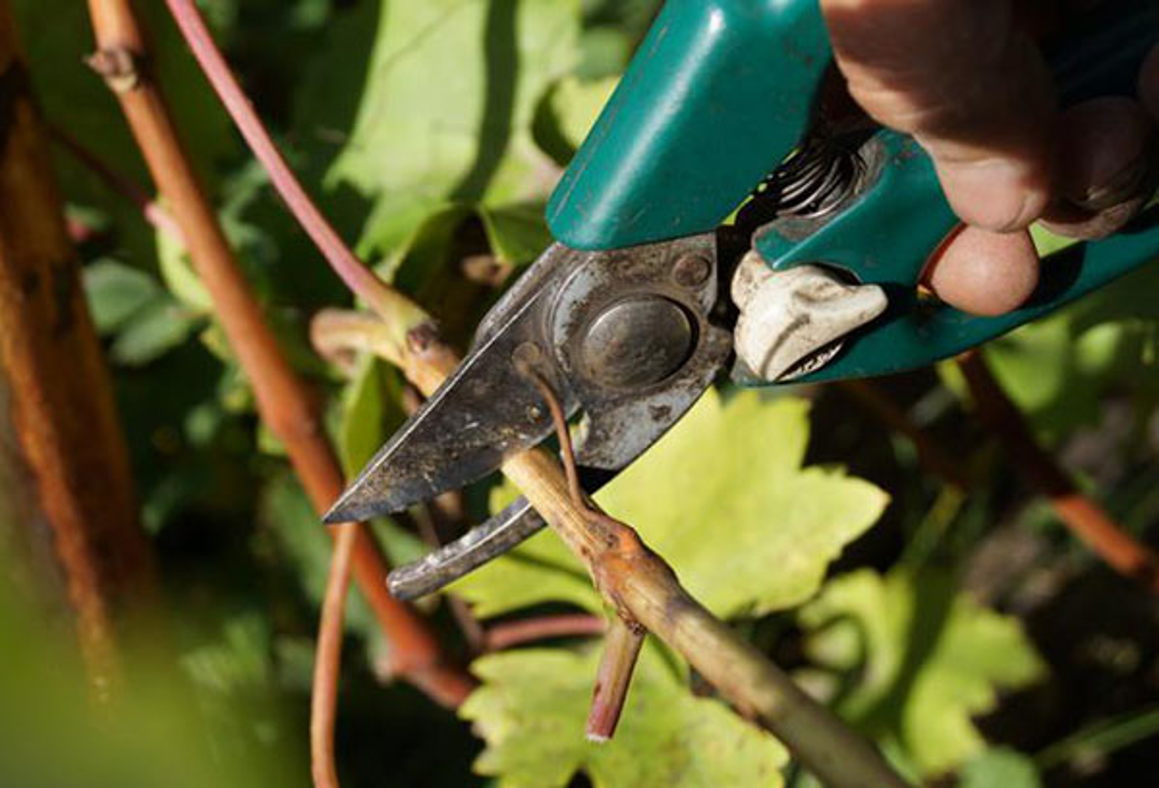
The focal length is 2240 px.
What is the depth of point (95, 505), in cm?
44.9
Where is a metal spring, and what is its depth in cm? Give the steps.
Pixel: (814, 178)
Edges: (771, 201), (860, 157)
Apparent size = √((860 − 771)² + (201 − 157)²) = 99 px
Physical size ≈ 1.6 cm
Distance from the camera = focal length × physical size / apparent size = 2240 × 1.6 / 99 = 36.2 cm
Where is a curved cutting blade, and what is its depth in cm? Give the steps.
Pixel: (580, 352)
Edges: (325, 518), (715, 279)
Apparent size = √((715 − 325)² + (518 − 279)²) = 457 px
Physical size ≈ 7.4 cm
Distance from the camera = focal length × physical size / apparent size = 2240 × 7.4 / 457 = 36.3 cm
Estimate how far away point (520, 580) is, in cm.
45.6
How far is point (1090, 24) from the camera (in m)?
0.362
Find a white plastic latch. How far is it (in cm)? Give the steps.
Pixel: (794, 313)
Edges: (736, 325), (883, 296)
Apparent size = √((883 − 736)² + (325 − 296)²) = 150 px
Physical size ≈ 2.4 cm
Distance from the camera = focal length × physical size / apparent size = 2240 × 2.4 / 150 = 35.8 cm
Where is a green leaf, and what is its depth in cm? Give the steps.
Pixel: (711, 514)
Edges: (456, 588), (874, 487)
Apparent size = √((874 − 456)² + (588 − 487)²) = 430 px
Physical size ≈ 8.7 cm
Distance from the camera = focal length × physical size / apparent size = 2240 × 8.7 / 430 = 45.3 cm
